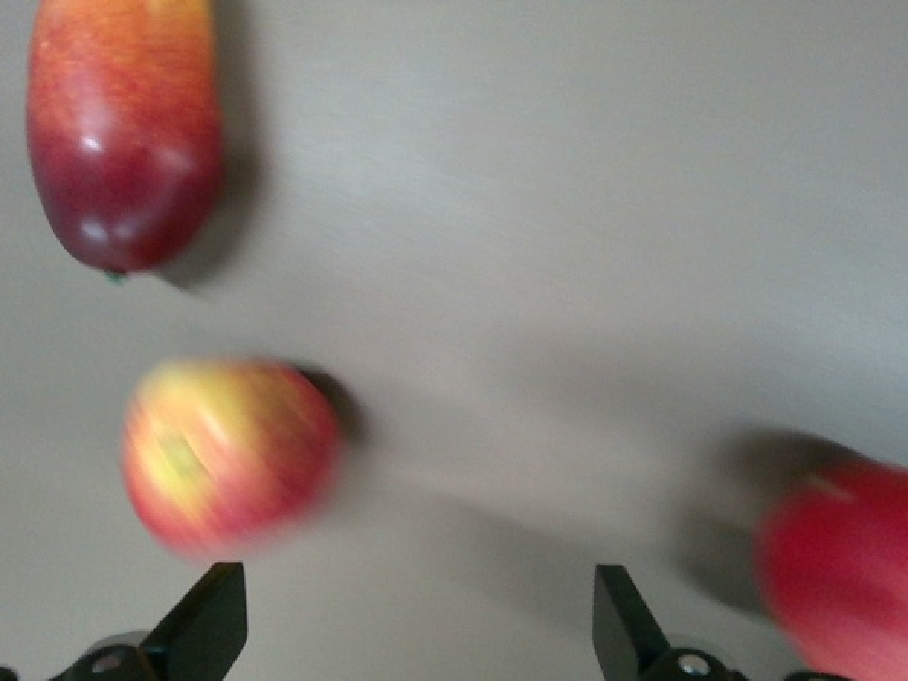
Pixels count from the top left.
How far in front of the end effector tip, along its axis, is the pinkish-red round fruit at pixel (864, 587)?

1.4cm

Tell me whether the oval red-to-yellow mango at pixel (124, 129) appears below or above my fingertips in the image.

Above

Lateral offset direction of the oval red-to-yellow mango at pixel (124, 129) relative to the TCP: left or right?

Left

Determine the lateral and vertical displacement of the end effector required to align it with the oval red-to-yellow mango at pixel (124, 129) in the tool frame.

Left: 9.6cm / up: 13.8cm

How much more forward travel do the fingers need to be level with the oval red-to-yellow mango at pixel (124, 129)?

3.6cm

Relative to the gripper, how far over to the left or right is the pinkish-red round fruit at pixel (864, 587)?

Right: 13.4cm

